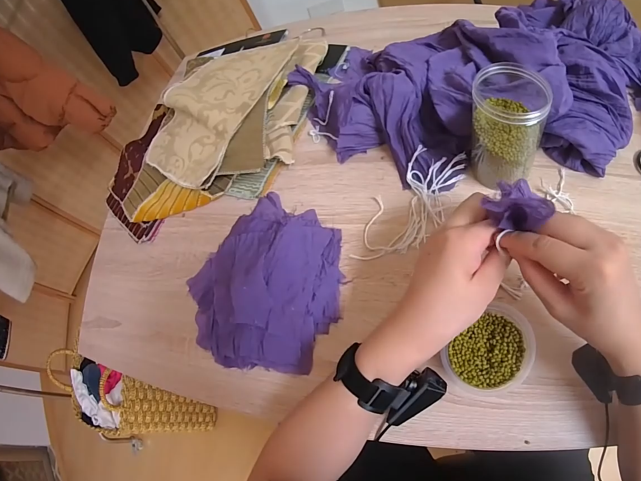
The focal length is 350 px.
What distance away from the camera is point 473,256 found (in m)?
0.257

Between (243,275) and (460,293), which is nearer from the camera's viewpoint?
(460,293)

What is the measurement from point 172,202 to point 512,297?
53.7cm

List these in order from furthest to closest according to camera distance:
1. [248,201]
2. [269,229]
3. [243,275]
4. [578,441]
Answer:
[248,201] > [269,229] > [243,275] > [578,441]

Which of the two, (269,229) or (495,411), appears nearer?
(495,411)

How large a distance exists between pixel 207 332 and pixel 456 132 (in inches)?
16.63

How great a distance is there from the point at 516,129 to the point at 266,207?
34.7 centimetres

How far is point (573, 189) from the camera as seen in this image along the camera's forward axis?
0.353m

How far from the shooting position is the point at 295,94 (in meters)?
0.540

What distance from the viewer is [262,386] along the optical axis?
41.0 cm

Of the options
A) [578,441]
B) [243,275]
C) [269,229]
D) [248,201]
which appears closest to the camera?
[578,441]

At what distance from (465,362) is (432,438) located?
0.099 metres

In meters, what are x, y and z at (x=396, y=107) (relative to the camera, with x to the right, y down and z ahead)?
(0.089, -0.173, 0.413)

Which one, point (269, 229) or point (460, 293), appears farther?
point (269, 229)

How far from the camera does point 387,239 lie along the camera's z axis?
16.48 inches

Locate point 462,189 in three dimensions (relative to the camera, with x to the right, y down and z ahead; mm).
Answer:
(175, -68, 406)

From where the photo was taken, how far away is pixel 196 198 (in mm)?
542

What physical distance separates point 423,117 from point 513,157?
0.510ft

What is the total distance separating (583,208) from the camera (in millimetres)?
340

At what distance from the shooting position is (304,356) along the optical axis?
39.8 cm

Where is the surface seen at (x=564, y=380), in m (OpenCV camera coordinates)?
(0.263, 0.153, 0.286)

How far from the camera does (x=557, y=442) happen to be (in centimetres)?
26.0

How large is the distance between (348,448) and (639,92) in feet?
2.236
